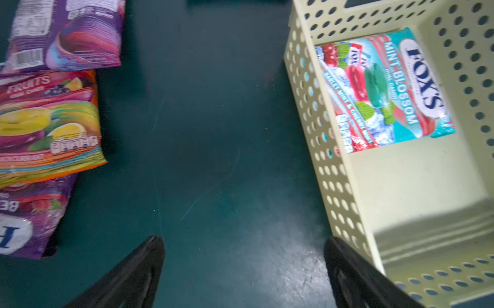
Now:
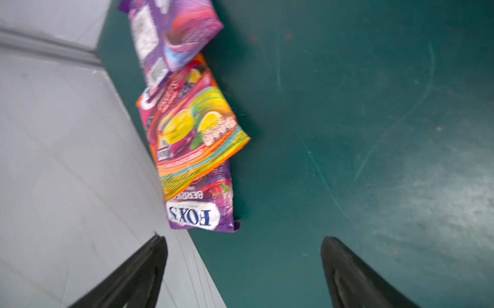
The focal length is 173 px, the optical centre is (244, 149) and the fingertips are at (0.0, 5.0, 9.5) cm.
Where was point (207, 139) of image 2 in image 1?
[56, 146]
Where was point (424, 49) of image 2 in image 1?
[236, 148]
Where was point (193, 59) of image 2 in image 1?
[80, 71]
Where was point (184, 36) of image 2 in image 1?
[78, 49]
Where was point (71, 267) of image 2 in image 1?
out of view
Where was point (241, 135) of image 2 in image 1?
[97, 156]
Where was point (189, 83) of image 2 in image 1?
[64, 87]
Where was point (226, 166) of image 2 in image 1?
[69, 181]
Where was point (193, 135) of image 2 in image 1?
[39, 136]
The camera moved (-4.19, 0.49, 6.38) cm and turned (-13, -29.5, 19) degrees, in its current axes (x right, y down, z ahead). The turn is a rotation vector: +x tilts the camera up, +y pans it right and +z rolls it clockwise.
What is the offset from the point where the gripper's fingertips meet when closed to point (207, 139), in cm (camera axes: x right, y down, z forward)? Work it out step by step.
Same point in image 1: (56, 146)
Lens distortion: small
Without the rotation = (56, 146) rotated by (13, 29.5, -19) degrees = (188, 145)
Shift in x = 188 - 207 = -19 px
Pixels from centre = 188 - 244 = -56 px
Depth = (focal length × move right - pixels from centre × move ahead) / shift = (173 × (-4.19) - (-56) × 6.38) / (-19) = (-724.87 - (-357.28)) / (-19) = -367.59 / (-19) = 19.3 cm
Right of the camera = (x - centre x) × depth / focal length = (207 - 244) × 19.3 / 173 = -4.1 cm
Down from the camera = (y - centre y) × depth / focal length = (139 - 149) × 19.3 / 173 = -1.1 cm
Offset = (right, down, depth) - fingertips = (-4.1, -1.1, 19.3) - (0.0, 5.0, 9.5) = (-4.1, -6.1, 9.8) cm
Between the fingers? no
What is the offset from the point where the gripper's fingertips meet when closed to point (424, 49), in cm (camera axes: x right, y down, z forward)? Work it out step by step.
Same point in image 1: (236, 148)
Lens distortion: small
Without the rotation = (236, 148) rotated by (13, 29.5, -19) degrees = (324, 92)
Shift in x = 324 - 424 = -100 px
Pixels from centre = 324 - 244 = 80 px
Depth = (focal length × move right - pixels from centre × move ahead) / shift = (173 × (-4.19) - 80 × 6.38) / (-100) = (-724.87 - 510.4) / (-100) = -1235.27 / (-100) = 12.4 cm
Right of the camera ≈ 13.0 cm
Down from the camera ≈ -6.7 cm
Offset = (right, down, depth) - fingertips = (13.0, -6.7, 12.4) - (0.0, 5.0, 9.5) = (13.0, -11.7, 2.9) cm
Between the fingers? no
